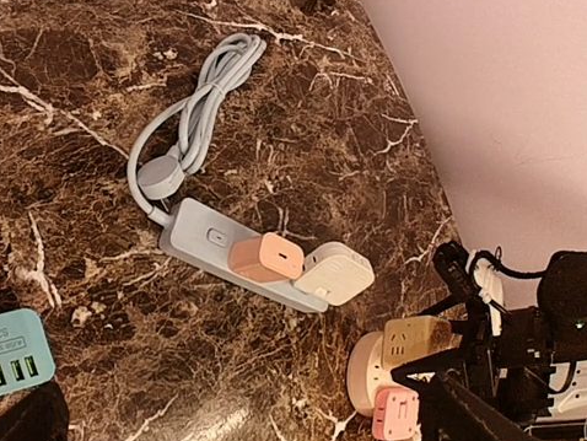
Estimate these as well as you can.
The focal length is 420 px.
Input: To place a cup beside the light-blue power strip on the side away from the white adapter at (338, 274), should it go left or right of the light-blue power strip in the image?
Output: left
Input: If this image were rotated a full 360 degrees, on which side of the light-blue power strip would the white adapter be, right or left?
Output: right
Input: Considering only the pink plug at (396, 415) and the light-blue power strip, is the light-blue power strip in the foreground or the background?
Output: the foreground
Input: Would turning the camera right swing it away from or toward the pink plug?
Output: toward
